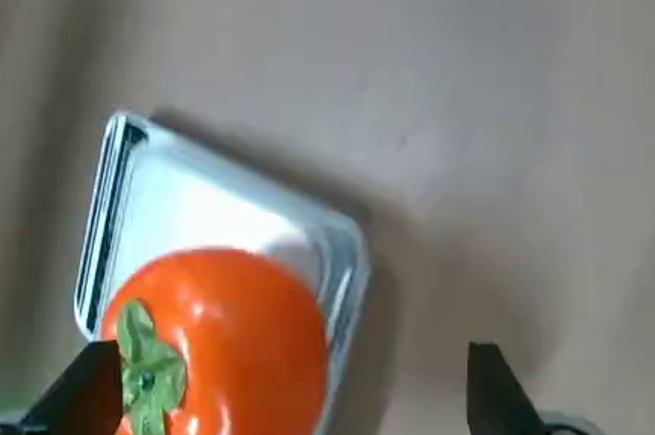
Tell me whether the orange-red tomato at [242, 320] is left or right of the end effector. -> Left
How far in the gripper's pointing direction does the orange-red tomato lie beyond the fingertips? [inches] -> 1.5 inches
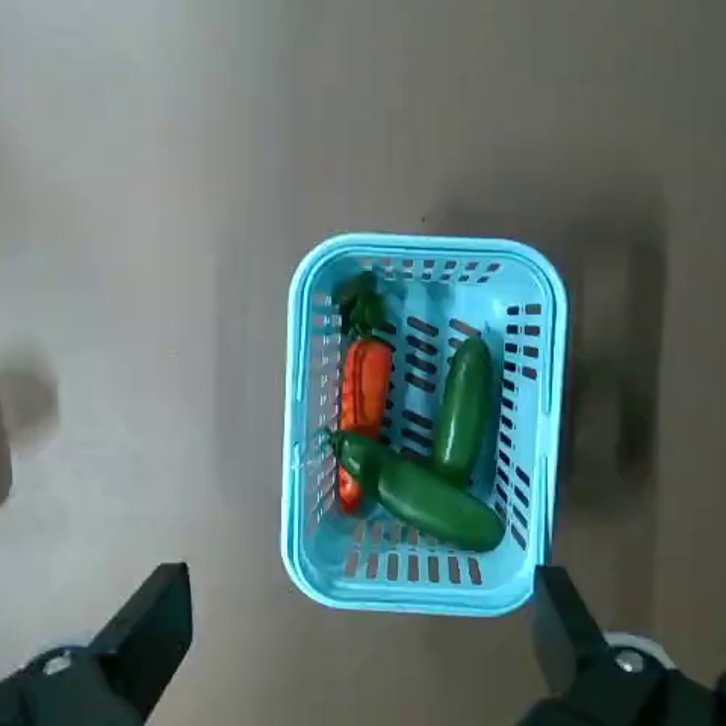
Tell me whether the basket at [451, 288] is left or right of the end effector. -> Right
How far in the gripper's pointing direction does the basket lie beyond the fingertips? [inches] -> 16.6 inches
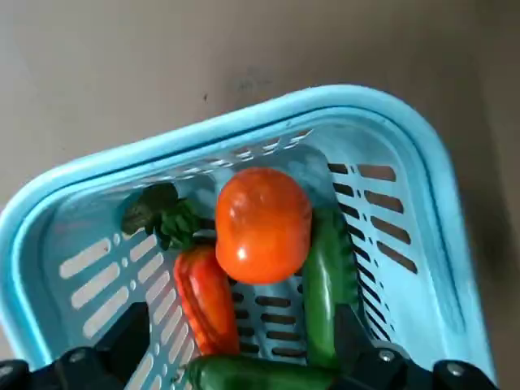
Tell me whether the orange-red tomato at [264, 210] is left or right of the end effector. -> Right
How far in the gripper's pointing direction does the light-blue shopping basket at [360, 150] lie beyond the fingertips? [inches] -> 1.1 inches
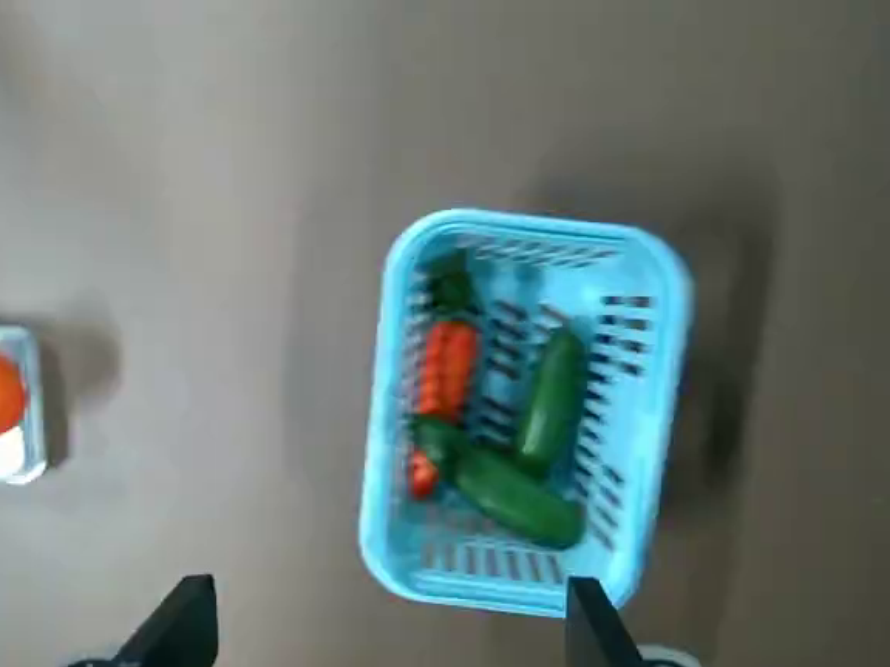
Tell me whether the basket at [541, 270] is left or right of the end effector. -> Right
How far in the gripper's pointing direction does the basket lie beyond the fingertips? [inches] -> 15.9 inches
